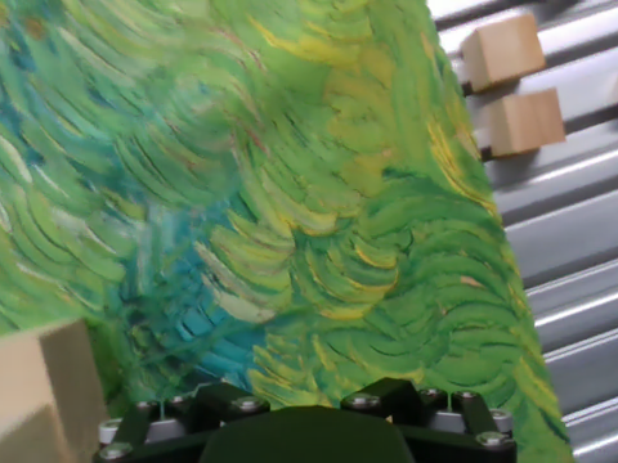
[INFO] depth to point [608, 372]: 12.6 inches
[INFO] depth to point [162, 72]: 11.7 inches
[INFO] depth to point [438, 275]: 12.2 inches
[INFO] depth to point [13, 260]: 11.5 inches
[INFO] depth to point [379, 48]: 12.0 inches
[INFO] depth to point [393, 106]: 12.1 inches
